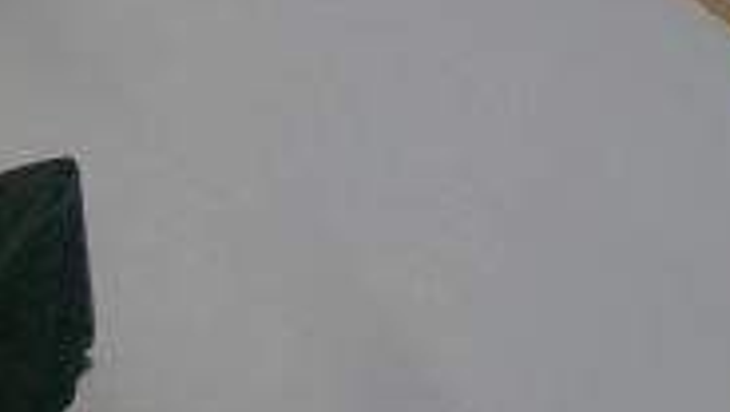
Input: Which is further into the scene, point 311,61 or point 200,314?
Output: point 311,61
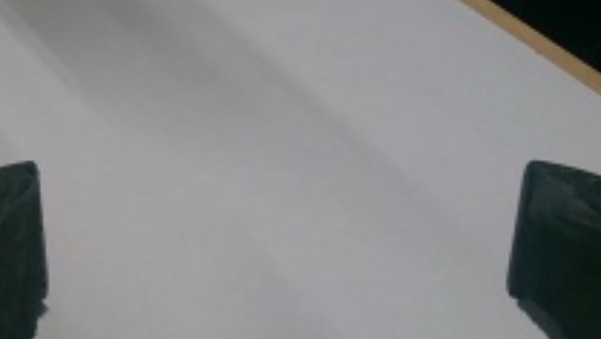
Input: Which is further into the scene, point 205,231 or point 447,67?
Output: point 447,67
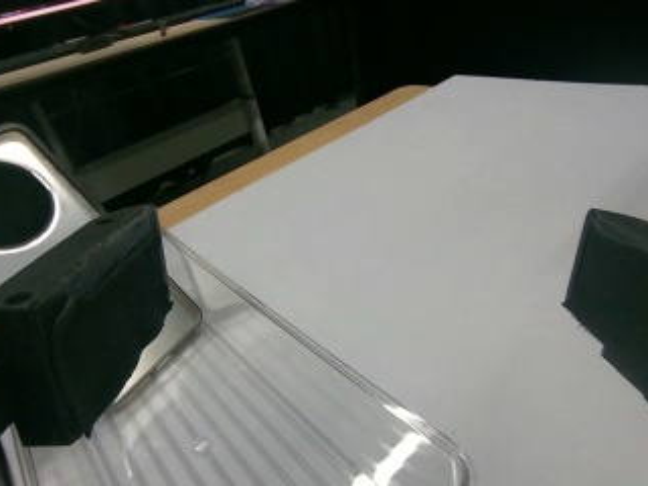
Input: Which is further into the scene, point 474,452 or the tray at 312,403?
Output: the tray at 312,403
